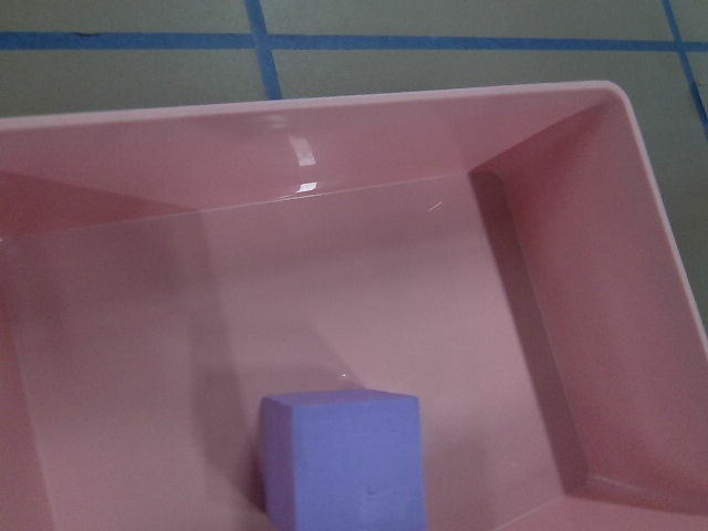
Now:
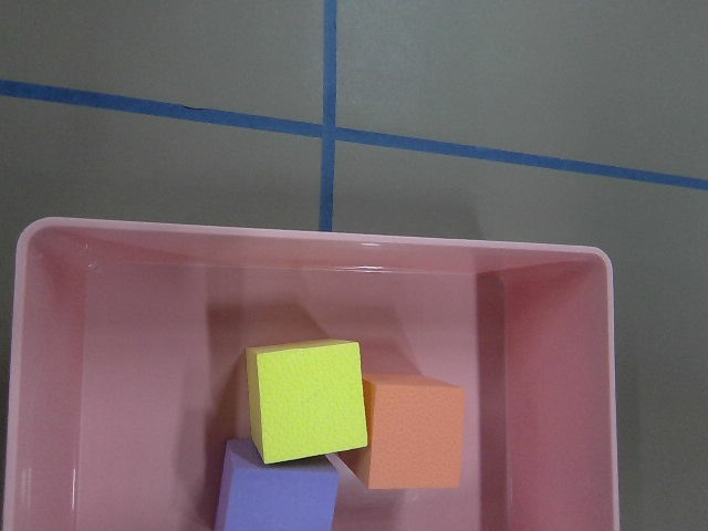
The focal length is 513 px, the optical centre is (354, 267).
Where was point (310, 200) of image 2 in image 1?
hidden
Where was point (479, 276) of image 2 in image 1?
[472, 174]
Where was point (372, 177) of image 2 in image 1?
[325, 85]
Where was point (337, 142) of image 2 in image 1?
[275, 51]
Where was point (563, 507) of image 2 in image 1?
[646, 397]
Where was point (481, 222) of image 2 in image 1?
hidden
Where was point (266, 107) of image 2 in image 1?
[179, 23]
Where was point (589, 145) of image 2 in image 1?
[544, 20]
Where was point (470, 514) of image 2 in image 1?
[538, 445]
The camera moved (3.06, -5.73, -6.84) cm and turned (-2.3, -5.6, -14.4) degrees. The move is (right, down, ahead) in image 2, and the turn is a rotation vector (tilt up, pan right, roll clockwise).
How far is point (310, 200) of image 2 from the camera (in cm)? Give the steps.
Same point in image 1: hidden, so can't triangulate
Depth ≈ 37.3 cm
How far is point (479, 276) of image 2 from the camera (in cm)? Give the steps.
Same point in image 1: (472, 174)
Lens distortion: small
With the camera's turn undone = (472, 174) rotated by (2.3, 5.6, 14.4) degrees = (550, 190)
Parallax in y = 190 − 276 = -86 px
Pixels from centre = 190 − 267 = -77 px
Depth = (focal length × move down − pixels from centre × move ahead) / parallax = (513 × (-5.73) − (-77) × (-6.84)) / (-86) = (-2939.49 − 526.68) / (-86) = -3466.17 / (-86) = 40.3 cm
